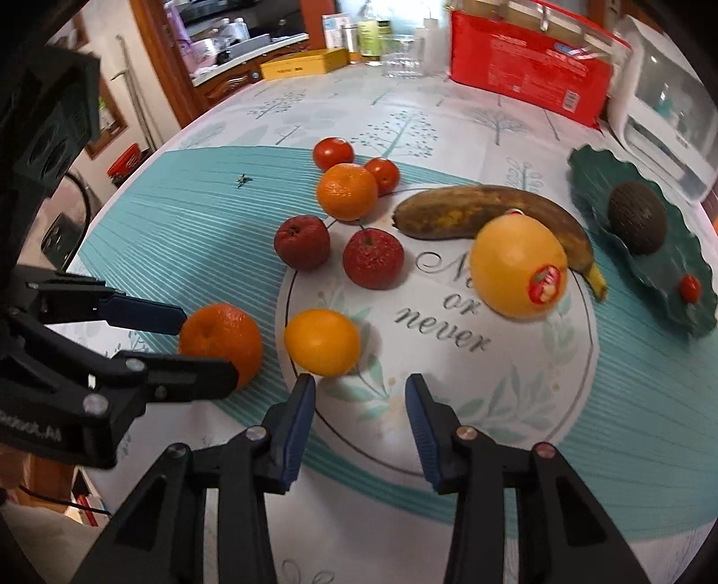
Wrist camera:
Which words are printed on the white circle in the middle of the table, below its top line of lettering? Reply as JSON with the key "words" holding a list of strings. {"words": ["or", "never"]}
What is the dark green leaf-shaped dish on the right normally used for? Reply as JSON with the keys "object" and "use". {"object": "dark green leaf-shaped dish", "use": "holding or serving food"}
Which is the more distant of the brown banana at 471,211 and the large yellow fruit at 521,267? the brown banana
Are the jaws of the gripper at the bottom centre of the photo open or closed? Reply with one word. Open
